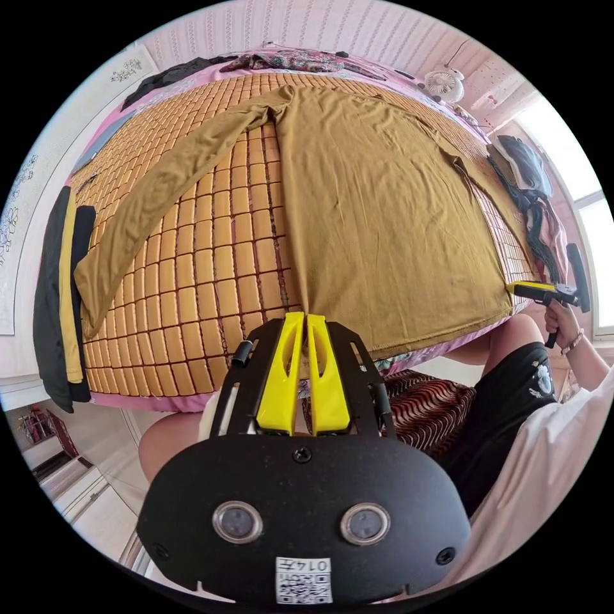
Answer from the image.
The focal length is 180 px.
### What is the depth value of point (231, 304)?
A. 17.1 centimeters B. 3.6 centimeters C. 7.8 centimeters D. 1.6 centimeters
A.

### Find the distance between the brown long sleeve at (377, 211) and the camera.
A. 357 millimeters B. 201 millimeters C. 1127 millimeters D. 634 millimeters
B.

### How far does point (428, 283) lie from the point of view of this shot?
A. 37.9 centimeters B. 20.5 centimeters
B.

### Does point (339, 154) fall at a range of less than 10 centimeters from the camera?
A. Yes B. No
B.

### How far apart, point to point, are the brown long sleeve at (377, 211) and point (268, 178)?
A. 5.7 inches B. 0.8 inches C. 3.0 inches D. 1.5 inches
A.

